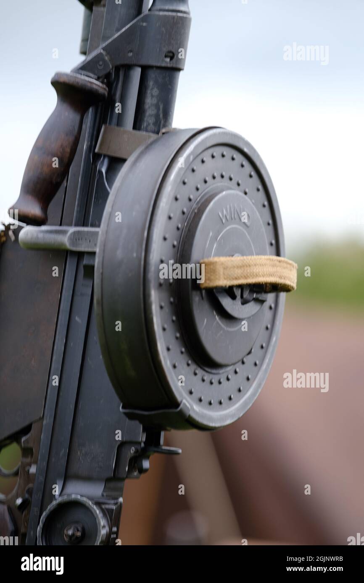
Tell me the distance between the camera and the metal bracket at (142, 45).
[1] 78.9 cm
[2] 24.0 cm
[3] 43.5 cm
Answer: 1
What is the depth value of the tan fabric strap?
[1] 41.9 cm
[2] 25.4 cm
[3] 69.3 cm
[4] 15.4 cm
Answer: 3
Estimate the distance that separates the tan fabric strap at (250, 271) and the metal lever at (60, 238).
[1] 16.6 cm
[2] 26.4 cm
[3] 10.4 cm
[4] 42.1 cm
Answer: 1
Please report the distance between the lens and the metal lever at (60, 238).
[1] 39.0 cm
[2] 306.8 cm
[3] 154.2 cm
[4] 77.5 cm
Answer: 4
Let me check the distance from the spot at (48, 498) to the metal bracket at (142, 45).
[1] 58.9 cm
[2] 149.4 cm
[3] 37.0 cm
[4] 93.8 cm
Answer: 3
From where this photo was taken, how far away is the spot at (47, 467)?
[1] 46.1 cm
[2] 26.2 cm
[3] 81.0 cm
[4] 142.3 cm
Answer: 3
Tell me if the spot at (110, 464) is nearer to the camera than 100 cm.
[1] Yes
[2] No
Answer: 1
